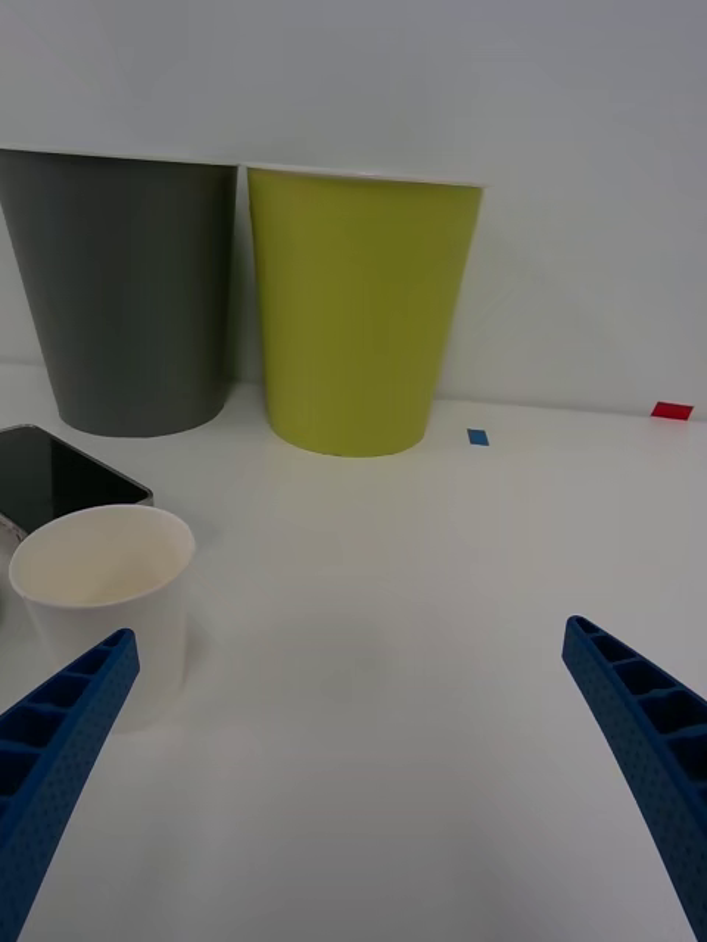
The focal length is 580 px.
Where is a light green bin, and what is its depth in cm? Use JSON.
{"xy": [358, 305], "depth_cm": 44.7}
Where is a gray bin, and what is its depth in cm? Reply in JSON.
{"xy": [124, 290], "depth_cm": 45.3}
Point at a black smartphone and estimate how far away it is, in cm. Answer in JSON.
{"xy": [50, 474], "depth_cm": 38.2}
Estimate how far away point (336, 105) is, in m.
0.540
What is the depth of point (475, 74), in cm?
52.1
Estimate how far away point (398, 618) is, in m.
0.338
